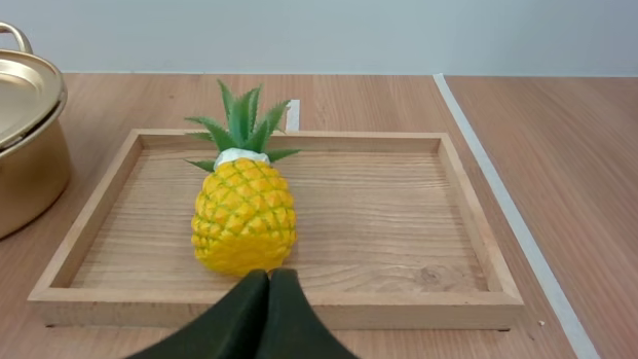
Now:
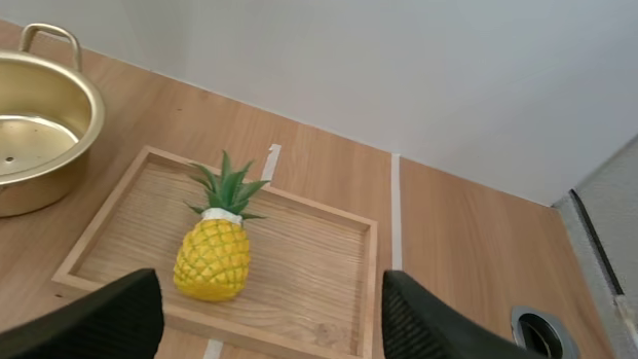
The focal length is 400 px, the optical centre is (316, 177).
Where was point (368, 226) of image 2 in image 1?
[437, 141]
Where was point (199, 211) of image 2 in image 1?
[210, 167]
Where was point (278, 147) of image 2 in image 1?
[297, 102]
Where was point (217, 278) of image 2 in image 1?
[250, 226]
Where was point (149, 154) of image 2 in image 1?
[140, 137]
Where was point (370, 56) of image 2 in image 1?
out of view
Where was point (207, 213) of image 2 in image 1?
[218, 160]
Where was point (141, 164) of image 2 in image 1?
[131, 147]
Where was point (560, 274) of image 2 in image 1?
out of view
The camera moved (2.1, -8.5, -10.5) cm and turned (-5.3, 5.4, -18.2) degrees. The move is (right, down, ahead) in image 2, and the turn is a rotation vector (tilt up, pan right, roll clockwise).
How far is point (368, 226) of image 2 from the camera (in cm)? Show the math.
Match in image 1: (437, 141)
Lens distortion: small
Without the rotation = (437, 141) rotated by (5.3, -5.4, 18.2) degrees = (409, 139)
Parallax in y = 139 - 226 = -87 px
Pixels from centre = 139 - 177 = -38 px
Depth = (focal length × move down - pixels from centre × move ahead) / parallax = (400 × (-8.5) - (-38) × (-10.5)) / (-87) = (-3400 - 399) / (-87) = -3799 / (-87) = 43.7 cm
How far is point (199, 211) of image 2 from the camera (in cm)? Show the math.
Match in image 1: (210, 167)
Lens distortion: small
Without the rotation = (210, 167) rotated by (5.3, -5.4, 18.2) degrees = (183, 89)
Parallax in y = 89 - 211 = -122 px
Pixels from centre = 89 - 177 = -88 px
Depth = (focal length × move down - pixels from centre × move ahead) / parallax = (400 × (-8.5) - (-88) × (-10.5)) / (-122) = (-3400 - 924) / (-122) = -4324 / (-122) = 35.4 cm
